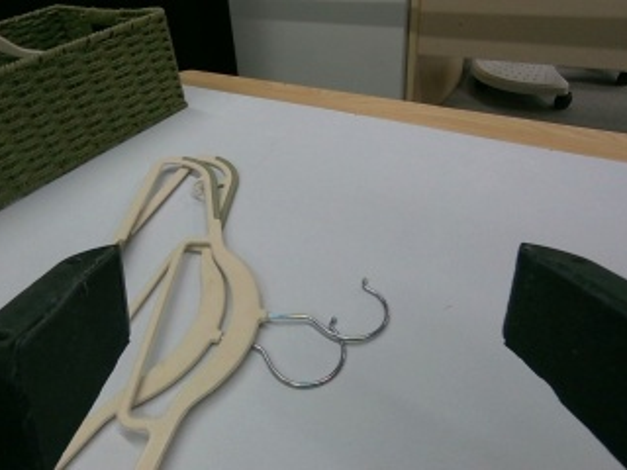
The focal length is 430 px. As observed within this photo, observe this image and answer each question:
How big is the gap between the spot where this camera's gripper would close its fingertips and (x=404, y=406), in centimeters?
14.7

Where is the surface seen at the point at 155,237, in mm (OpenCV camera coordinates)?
(-133, 2, 348)

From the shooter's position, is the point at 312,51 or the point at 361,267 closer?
the point at 361,267

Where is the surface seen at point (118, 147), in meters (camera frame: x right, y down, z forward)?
(-0.230, -0.103, 0.483)

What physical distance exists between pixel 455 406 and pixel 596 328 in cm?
16.5

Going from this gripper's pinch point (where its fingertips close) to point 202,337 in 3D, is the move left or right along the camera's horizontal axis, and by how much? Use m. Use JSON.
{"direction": "left", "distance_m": 0.069}

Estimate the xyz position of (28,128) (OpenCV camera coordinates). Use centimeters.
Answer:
(-28.5, -10.7, 39.9)

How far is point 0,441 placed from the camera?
0.192 ft

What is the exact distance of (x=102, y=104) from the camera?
457 mm

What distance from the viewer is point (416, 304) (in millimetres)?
278

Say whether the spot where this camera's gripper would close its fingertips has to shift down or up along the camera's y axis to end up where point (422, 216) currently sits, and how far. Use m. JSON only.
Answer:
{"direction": "up", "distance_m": 0.023}

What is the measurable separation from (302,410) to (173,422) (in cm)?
7.0

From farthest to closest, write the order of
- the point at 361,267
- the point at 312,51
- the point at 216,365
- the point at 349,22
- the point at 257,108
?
the point at 312,51 > the point at 349,22 > the point at 257,108 > the point at 361,267 > the point at 216,365

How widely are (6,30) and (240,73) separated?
134.5 cm

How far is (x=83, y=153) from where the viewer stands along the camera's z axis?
0.454 m

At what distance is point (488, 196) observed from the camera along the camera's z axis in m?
0.356

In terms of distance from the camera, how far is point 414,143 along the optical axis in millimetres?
429

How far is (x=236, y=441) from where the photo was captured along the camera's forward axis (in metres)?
0.216

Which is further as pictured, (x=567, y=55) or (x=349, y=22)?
(x=349, y=22)

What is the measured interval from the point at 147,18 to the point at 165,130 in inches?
4.96

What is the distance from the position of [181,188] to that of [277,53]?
1.449m

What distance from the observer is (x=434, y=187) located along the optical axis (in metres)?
0.373

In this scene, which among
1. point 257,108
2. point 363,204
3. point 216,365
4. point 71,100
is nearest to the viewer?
point 216,365

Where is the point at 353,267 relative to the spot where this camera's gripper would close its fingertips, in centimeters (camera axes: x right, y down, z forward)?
(2.9, 1.4, 19.4)

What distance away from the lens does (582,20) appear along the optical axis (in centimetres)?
119.0

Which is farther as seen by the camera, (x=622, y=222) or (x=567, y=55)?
(x=567, y=55)

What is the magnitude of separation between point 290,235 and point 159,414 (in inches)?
6.39
